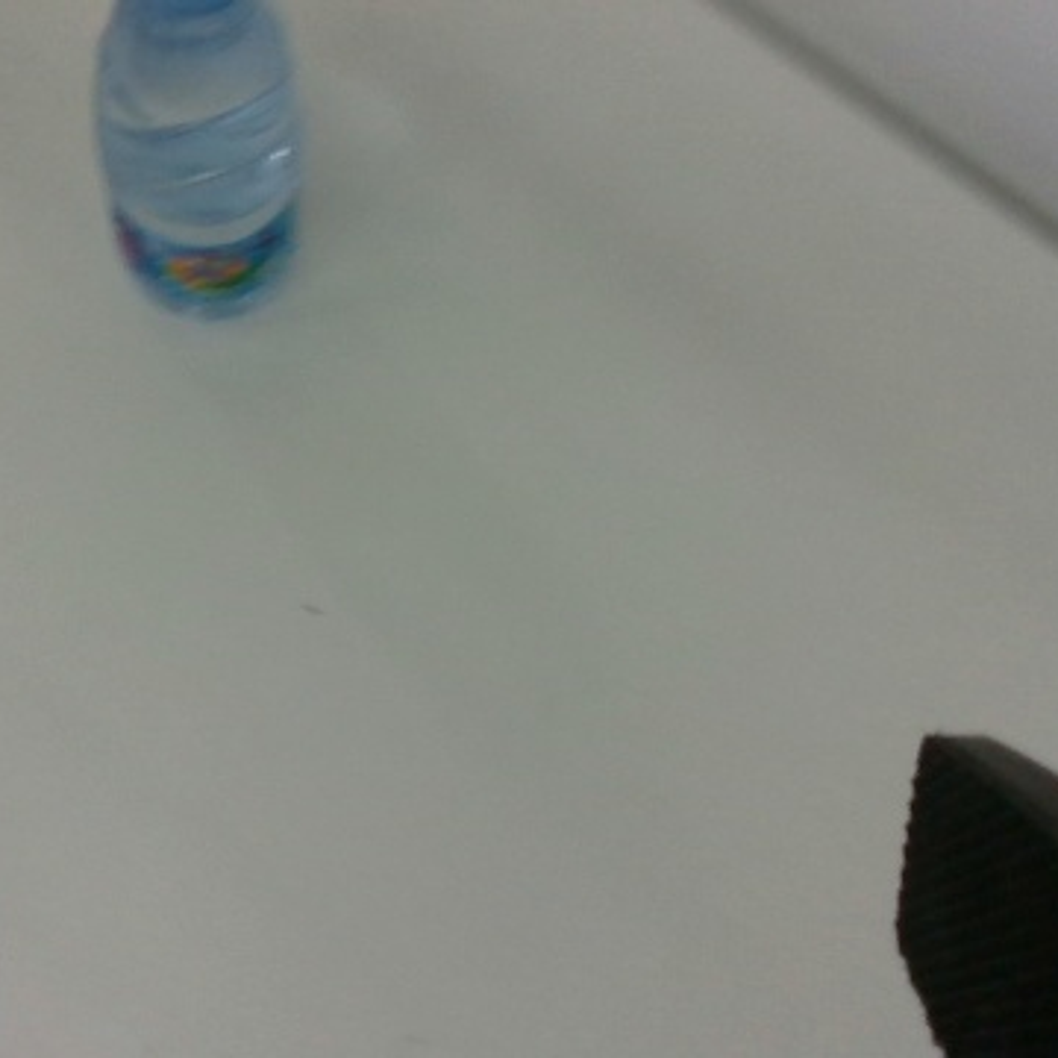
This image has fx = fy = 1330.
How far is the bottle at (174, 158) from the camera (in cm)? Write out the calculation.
Real span ~ 6.6 cm
Edges: (101, 158), (301, 158)
Apparent span = 301 - 101 = 200 px
Distance from the camera = focal length * real span / apparent span = 1330 * 6.6 / 200 = 43.9 cm
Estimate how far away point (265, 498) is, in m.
0.46
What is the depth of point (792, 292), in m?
0.51
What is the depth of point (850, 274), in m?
0.52
